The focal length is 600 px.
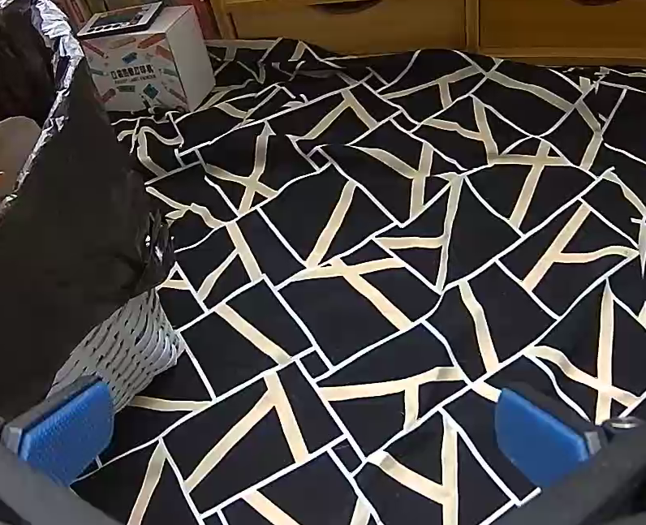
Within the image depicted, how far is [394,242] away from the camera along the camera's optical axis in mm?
445

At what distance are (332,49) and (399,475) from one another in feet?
1.345

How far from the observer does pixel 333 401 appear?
1.243ft

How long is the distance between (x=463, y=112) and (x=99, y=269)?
1.217ft

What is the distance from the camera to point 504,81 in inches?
20.35

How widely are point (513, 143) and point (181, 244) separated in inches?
11.31

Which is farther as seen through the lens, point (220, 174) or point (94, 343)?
point (220, 174)

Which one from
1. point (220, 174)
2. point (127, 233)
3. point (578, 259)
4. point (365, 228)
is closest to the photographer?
point (127, 233)

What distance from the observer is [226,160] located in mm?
514

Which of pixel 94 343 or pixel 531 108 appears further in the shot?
pixel 531 108

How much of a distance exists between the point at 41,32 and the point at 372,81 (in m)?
0.363

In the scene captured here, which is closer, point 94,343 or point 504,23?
point 94,343

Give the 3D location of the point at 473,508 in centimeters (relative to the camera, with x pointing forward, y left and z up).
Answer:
(32.3, -8.7, -14.3)

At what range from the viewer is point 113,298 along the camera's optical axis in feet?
0.896

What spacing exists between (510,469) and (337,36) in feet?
1.392

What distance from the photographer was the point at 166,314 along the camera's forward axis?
0.439 meters

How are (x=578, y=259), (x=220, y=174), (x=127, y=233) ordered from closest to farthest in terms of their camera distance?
(x=127, y=233)
(x=578, y=259)
(x=220, y=174)

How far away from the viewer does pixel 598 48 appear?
0.535 m

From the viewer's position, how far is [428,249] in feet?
1.436

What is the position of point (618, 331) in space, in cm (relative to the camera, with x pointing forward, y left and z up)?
(37.2, -19.9, -4.8)

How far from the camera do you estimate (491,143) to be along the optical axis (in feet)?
1.592

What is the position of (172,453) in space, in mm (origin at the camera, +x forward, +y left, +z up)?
(373, 97, -125)

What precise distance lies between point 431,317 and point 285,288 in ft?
0.350
